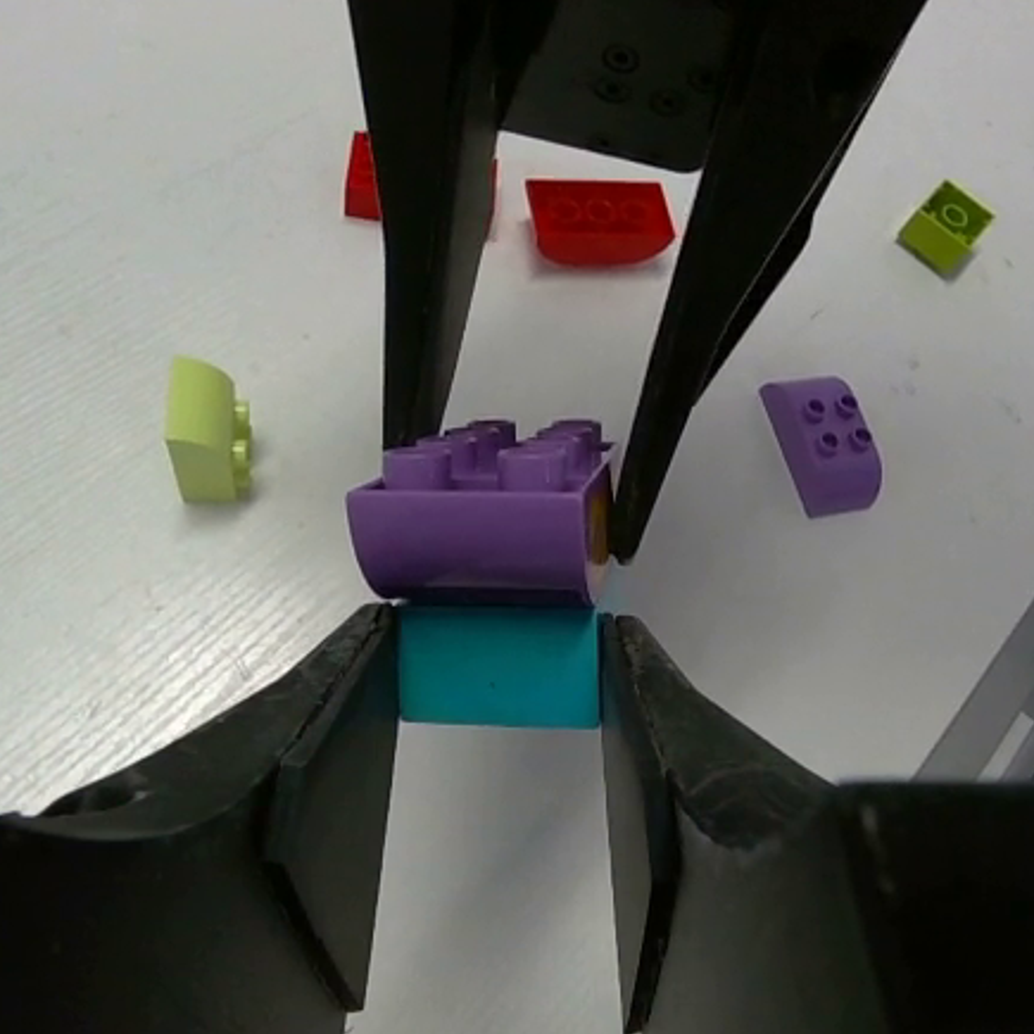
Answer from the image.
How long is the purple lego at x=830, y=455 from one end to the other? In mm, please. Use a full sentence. Along its longest axis, the purple lego at x=830, y=455 measures 59 millimeters.
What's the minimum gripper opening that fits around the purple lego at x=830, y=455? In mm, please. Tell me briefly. The purple lego at x=830, y=455 has a width of 35 millimeters.
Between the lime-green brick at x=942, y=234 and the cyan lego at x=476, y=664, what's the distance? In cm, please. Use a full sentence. The real-world distance between the lime-green brick at x=942, y=234 and the cyan lego at x=476, y=664 is approximately 41 centimeters.
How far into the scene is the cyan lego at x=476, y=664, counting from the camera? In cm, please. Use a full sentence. From where the picture was taken, the cyan lego at x=476, y=664 is about 14 centimeters away.
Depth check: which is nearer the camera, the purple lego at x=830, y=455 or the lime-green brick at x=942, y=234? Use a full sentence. Of the purple lego at x=830, y=455 and the lime-green brick at x=942, y=234, the camera is closer to the purple lego.
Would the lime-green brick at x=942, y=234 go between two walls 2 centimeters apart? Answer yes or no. No.
